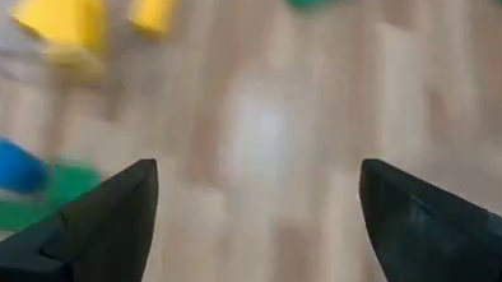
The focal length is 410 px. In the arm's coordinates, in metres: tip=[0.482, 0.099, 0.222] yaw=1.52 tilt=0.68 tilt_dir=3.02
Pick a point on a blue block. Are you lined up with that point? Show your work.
Blue block: at (7, 167)
Going straight down, the gripper lands at: (224, 227)
Gap right in the picture ≈ -0.142 m
Gap up in the picture ≈ 0.032 m
Picture right, in the arm's axes = (cos(yaw), sin(yaw)) = (cos(1.52), sin(1.52)) = (0.051, 0.999)
Picture up, in the arm's axes = (-sin(yaw), cos(yaw)) = (-0.999, 0.051)
Move = gap right * picture right + gap up * picture up = -0.142 * (0.051, 0.999) + 0.032 * (-0.999, 0.051) = (-0.039, -0.140) m
Target = tip + move = (0.482, 0.099) + (-0.039, -0.140) = (0.443, -0.041) m
Distance to move = sqrt((-0.039)^2 + (-0.140)^2) = 0.145 m
Lined up (within 0.02 m)? 0.145 >= 0.02, so no
